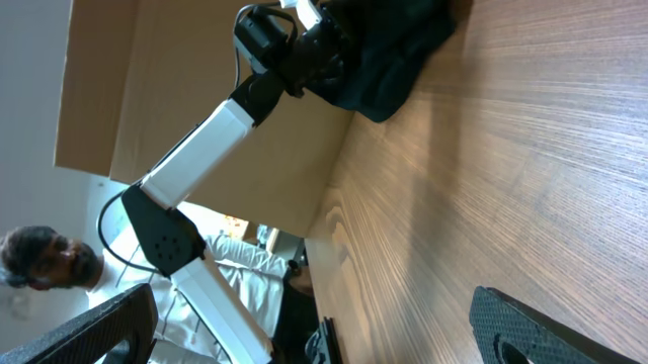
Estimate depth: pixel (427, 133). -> 52.8 cm
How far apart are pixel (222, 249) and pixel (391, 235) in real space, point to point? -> 100.2 cm
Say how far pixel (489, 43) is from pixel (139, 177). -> 94.9 cm
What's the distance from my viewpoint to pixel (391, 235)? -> 54.7 cm
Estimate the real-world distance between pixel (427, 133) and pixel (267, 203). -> 60.1 cm
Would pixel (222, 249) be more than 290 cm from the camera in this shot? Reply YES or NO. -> NO
